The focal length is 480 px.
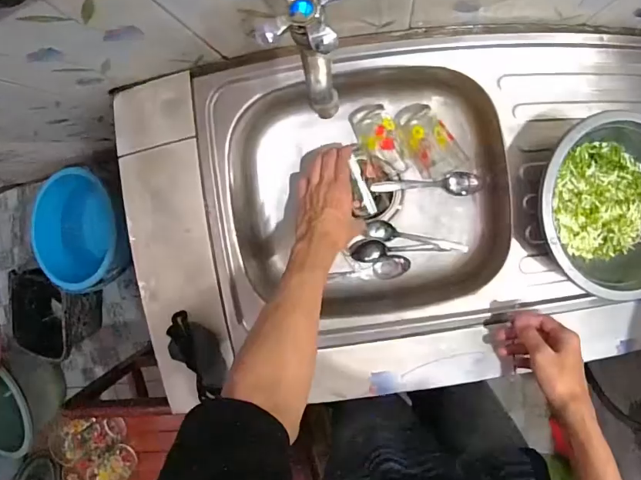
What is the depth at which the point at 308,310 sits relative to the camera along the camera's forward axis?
0.490 m

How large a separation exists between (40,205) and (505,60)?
3.861ft

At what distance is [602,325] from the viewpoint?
1.956ft

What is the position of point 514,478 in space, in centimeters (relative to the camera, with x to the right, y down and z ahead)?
(23.1, 29.6, 49.6)

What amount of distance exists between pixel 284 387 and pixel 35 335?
1285mm

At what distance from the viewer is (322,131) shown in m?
0.733

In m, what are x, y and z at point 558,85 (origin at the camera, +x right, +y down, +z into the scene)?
(0.315, -0.222, 0.567)

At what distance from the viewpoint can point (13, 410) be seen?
3.981 ft

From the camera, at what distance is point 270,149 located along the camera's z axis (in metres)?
0.719

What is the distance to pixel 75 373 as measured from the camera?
144.9cm

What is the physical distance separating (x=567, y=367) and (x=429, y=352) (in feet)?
0.680

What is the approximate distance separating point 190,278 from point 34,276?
36.10 inches

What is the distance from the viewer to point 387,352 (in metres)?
0.638

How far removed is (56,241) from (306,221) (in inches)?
36.20

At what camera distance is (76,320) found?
1264 millimetres

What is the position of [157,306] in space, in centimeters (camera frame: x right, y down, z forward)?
(-24.0, 9.0, 65.5)

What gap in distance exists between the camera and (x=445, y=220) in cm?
70.8
